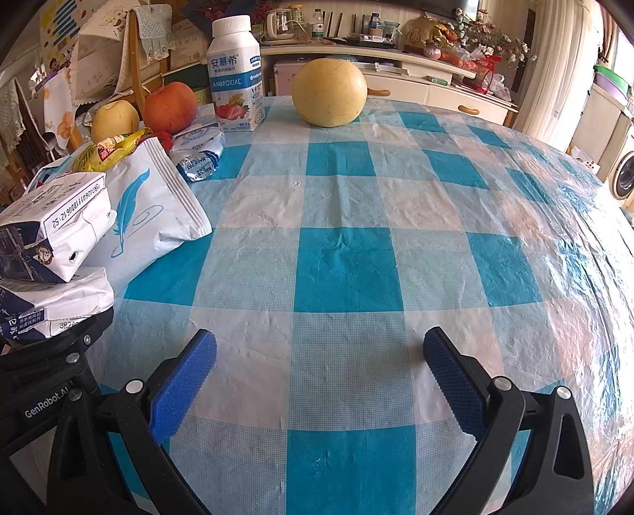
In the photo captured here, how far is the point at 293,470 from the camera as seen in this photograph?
7.7 centimetres

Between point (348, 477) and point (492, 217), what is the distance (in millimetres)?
199

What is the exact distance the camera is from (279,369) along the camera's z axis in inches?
4.13

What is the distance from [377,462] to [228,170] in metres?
0.225

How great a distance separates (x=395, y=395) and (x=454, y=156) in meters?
0.233

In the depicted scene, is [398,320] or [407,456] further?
[398,320]

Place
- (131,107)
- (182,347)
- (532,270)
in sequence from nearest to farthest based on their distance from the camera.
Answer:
(182,347) → (532,270) → (131,107)

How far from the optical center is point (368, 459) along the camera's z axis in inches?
3.11

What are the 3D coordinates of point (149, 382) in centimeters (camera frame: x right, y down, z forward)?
(-5.8, 4.2, 6.4)

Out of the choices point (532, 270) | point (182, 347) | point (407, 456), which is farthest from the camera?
point (532, 270)

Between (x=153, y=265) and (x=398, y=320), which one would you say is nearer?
(x=398, y=320)

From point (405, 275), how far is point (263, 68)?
1370 millimetres

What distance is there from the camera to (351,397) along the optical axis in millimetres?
97

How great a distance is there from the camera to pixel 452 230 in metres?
0.155

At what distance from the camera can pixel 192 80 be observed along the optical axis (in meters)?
1.068

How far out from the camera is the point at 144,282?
132mm

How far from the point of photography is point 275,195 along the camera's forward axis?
0.175 meters

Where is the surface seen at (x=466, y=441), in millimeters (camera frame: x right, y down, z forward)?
(69, 85, 78)

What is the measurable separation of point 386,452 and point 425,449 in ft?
0.059

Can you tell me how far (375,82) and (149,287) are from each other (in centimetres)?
132.3

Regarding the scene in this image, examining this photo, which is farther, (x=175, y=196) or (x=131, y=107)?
(x=131, y=107)

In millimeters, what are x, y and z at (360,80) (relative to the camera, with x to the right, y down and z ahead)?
(42, -176, 204)

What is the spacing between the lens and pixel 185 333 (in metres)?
0.114
